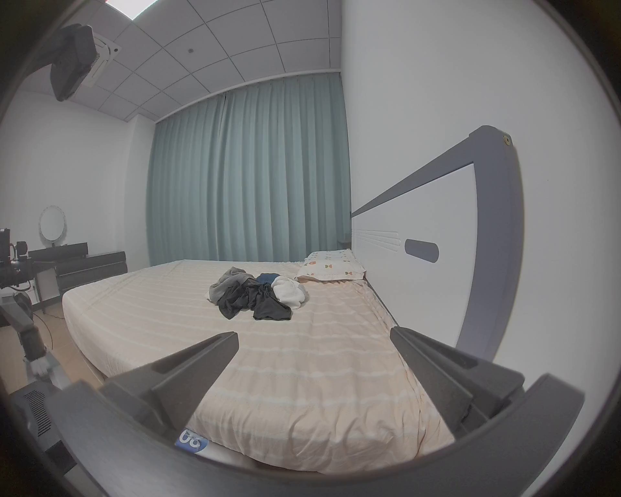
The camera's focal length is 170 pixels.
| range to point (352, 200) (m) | 1.68 |
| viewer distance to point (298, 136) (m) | 1.81 |
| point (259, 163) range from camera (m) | 1.90 |
